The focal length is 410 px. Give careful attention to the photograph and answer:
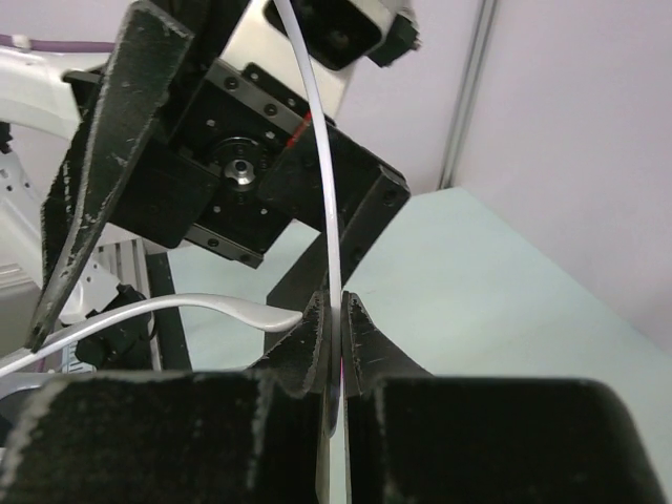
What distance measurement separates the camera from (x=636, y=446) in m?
0.032

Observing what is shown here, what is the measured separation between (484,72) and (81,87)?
0.814m

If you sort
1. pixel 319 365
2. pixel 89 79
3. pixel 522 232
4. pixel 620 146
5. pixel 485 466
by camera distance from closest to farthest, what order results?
pixel 485 466 → pixel 319 365 → pixel 89 79 → pixel 620 146 → pixel 522 232

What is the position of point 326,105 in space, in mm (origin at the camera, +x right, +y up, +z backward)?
(-7, 70, -192)

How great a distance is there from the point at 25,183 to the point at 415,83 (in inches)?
27.96

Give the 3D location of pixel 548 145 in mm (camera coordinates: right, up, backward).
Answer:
(395, 208, -774)

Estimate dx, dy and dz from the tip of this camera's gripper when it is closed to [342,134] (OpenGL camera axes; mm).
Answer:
(2, 74, -45)

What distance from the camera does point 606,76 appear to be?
64.7 centimetres

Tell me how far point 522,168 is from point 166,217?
0.805 metres

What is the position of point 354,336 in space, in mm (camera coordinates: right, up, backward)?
(3, -20, -100)

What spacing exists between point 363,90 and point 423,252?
346 mm

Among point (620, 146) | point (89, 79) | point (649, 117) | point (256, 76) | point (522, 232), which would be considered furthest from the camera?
point (522, 232)

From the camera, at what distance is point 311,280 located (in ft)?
0.653

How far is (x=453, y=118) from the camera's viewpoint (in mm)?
952

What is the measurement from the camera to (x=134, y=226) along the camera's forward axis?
0.207m

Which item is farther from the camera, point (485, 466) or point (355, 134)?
point (355, 134)

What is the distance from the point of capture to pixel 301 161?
200mm

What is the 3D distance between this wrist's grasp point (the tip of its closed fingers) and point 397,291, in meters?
0.597

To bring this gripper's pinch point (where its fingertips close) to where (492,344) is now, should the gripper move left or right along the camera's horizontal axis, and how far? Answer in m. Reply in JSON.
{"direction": "right", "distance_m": 0.243}

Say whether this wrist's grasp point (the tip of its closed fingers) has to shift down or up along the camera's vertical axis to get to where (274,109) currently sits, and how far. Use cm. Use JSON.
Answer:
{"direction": "up", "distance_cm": 8.5}

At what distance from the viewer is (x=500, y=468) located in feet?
0.099

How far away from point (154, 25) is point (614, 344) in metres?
0.758

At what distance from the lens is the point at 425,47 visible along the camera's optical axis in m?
0.821

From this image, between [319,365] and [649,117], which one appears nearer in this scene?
[319,365]

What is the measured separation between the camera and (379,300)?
716mm
